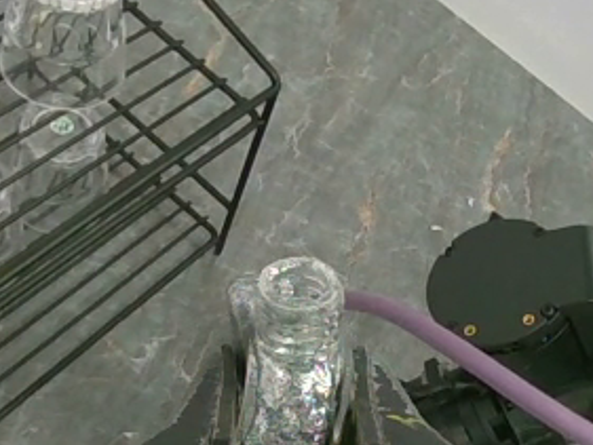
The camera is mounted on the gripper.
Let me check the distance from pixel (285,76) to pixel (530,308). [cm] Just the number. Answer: 43
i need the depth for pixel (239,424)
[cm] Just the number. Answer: 11
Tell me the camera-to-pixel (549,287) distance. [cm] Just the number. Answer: 30
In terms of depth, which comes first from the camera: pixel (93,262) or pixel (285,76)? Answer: pixel (93,262)
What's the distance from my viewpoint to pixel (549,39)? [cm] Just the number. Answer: 81
